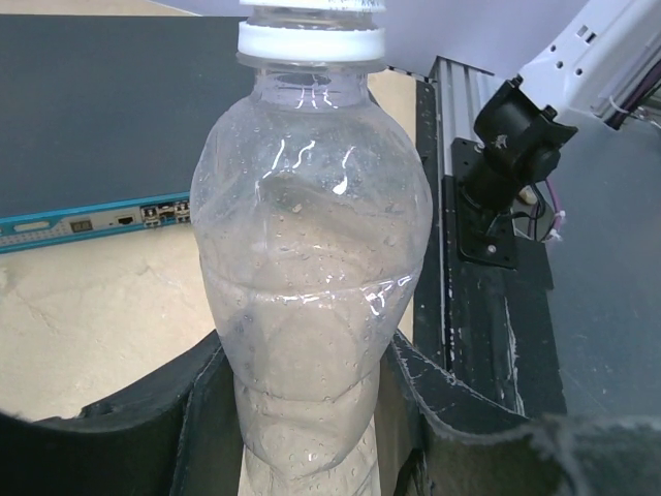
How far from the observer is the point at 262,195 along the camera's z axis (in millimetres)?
89

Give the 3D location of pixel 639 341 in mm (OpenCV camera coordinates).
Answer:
(337, 102, 476)

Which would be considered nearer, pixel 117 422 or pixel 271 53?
pixel 117 422

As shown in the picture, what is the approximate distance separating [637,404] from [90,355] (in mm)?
502

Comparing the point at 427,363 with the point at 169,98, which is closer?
the point at 427,363

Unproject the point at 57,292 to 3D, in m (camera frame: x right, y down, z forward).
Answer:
(-0.228, 0.037, 0.372)

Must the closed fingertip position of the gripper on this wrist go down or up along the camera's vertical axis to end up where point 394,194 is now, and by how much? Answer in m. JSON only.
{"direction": "up", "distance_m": 0.036}

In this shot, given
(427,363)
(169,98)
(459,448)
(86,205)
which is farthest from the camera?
(169,98)

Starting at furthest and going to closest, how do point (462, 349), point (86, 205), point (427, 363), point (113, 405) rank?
point (462, 349)
point (86, 205)
point (427, 363)
point (113, 405)

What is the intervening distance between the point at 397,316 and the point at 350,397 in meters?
0.021

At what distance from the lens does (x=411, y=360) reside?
103 mm

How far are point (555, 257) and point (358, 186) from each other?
19.80 inches

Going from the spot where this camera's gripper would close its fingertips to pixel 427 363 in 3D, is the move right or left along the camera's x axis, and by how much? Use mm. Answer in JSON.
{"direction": "right", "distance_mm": 27}

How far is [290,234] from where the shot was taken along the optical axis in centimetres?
8.9

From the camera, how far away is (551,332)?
45.5 cm

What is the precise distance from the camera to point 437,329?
17.21 inches

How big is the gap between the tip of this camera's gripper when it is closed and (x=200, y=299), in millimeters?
274

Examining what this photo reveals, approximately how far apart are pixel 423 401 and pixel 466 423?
14 millimetres

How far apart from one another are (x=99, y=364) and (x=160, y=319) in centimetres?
5.6

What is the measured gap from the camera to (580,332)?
0.465 meters

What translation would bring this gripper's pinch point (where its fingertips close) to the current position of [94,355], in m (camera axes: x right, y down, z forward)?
(-0.180, 0.060, 0.202)

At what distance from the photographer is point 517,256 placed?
505 millimetres

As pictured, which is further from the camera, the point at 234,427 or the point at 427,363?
the point at 234,427

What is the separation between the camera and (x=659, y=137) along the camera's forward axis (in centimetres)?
73.5

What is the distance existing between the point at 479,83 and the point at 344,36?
70.2 centimetres

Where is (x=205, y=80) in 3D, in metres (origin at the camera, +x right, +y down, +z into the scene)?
(-0.141, -0.188, 0.501)

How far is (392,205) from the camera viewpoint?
0.092 metres
